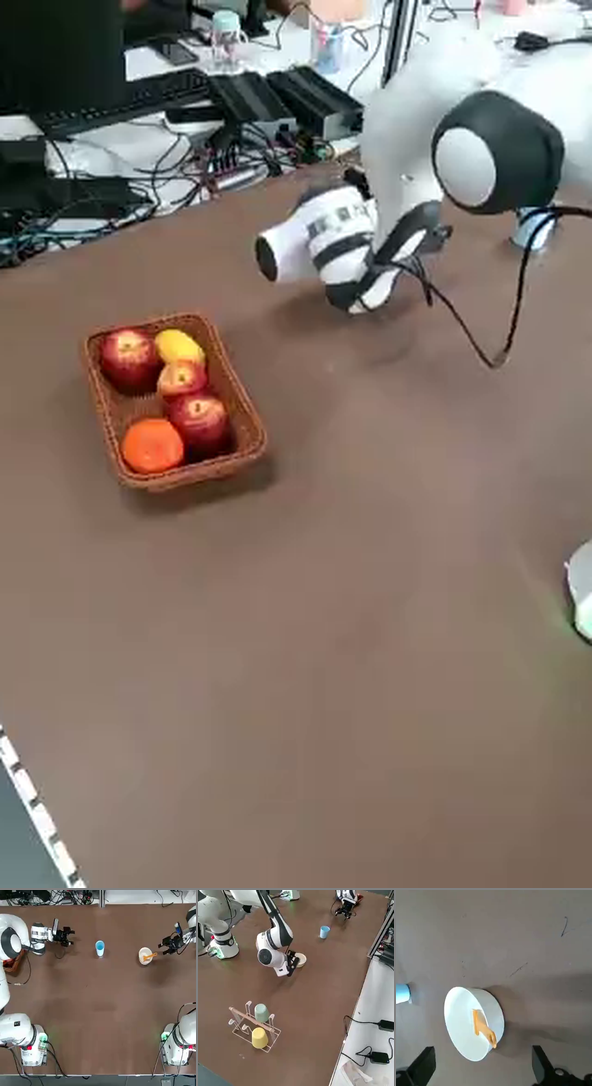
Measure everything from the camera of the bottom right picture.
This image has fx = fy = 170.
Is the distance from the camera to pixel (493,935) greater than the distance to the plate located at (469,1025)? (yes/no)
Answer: no
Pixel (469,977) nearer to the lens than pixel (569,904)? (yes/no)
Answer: no
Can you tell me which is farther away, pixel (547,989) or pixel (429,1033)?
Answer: pixel (429,1033)
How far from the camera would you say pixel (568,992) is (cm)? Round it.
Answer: 18 cm
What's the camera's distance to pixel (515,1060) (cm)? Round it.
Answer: 26 cm
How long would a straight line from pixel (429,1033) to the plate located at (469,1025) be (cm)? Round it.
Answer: 24 cm
